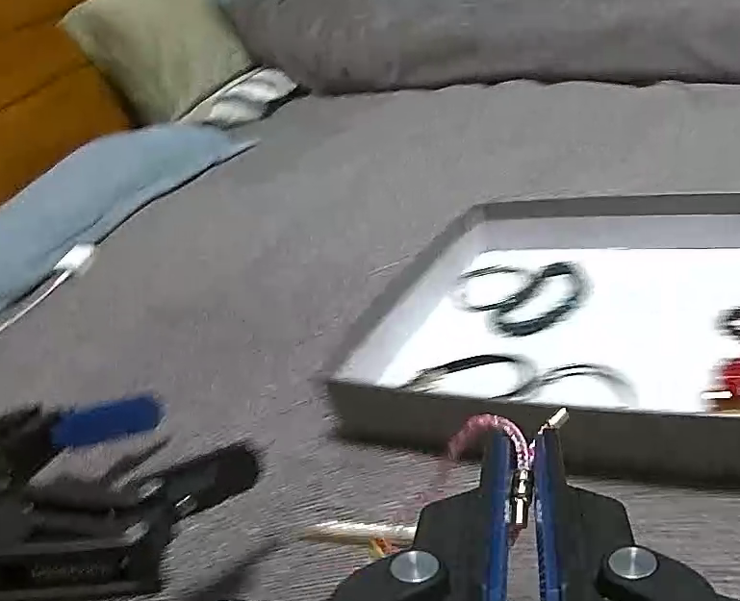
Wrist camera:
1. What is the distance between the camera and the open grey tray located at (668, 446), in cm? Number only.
19
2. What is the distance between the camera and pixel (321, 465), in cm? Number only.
27
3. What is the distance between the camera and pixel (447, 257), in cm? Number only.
38
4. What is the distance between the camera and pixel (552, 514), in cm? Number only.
9
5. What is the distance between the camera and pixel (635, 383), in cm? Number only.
25
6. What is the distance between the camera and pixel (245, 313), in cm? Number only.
43
